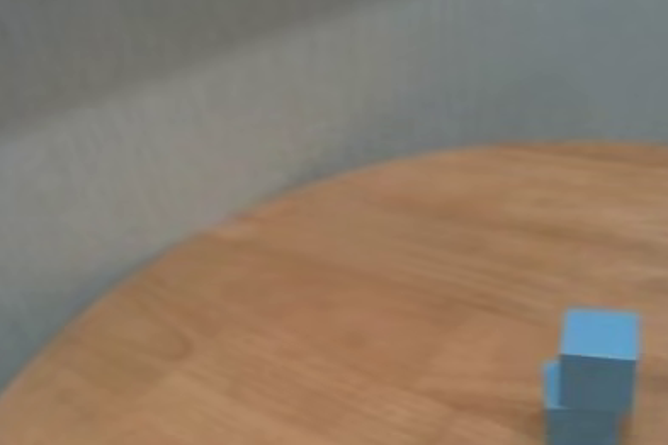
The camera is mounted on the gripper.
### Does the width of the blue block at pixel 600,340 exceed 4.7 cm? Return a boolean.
false

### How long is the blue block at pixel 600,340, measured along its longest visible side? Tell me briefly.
4.2 cm.

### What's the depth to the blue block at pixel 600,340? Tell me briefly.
Approximately 26.7 cm.

